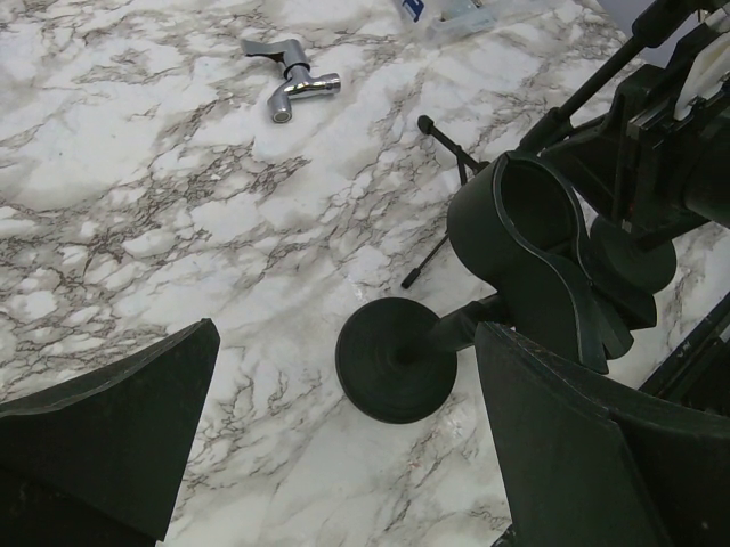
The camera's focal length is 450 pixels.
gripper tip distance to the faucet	36.5 cm
